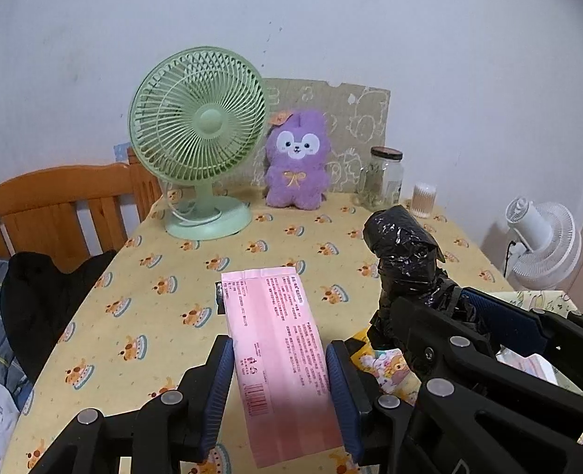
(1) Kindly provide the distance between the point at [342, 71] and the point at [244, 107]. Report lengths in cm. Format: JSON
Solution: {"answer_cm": 32.9}
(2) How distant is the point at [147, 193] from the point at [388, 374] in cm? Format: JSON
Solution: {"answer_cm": 67.0}
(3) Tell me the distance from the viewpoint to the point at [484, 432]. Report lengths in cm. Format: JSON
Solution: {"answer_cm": 3.5}
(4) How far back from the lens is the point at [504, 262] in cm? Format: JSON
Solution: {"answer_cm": 69.9}
